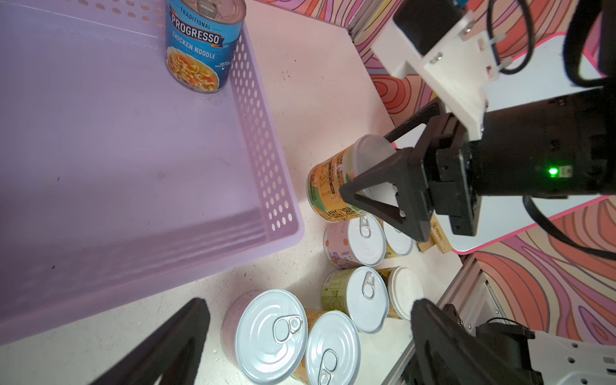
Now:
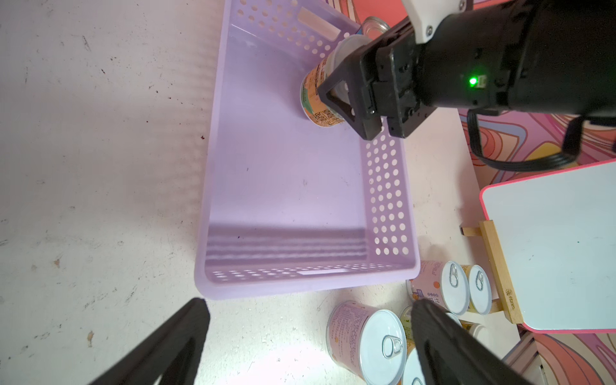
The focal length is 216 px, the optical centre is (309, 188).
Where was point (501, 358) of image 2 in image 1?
[446, 288]
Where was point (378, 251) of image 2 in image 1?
[273, 227]
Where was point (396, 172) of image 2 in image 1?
[268, 136]
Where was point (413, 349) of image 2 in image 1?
[318, 320]
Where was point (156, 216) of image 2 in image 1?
out of view
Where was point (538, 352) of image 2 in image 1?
[481, 270]
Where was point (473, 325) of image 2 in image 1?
[392, 270]
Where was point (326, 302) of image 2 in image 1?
[216, 303]
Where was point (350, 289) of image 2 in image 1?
[249, 279]
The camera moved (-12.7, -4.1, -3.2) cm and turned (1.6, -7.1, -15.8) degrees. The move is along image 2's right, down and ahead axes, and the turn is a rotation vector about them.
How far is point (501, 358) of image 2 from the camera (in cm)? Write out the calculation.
Same point in image 1: (446, 288)
Lens distortion: small, but non-square pixels can throw off triangulation
Depth ≈ 46.0 cm
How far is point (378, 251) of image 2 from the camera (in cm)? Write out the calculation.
Same point in image 1: (273, 227)
Lens distortion: small
Corrected for the turn = (273, 227) rotated by (-1.6, 7.1, 15.8) degrees = (290, 225)
Parallax in x = 290 - 378 = -88 px
Pixels from centre = 290 - 309 = -19 px
Depth = (focal length * move right - pixels from centre * move ahead) / parallax = (216 * (-12.7) - (-19) * (-3.2)) / (-88) = (-2743.2 - 60.8) / (-88) = -2804 / (-88) = 31.9 cm
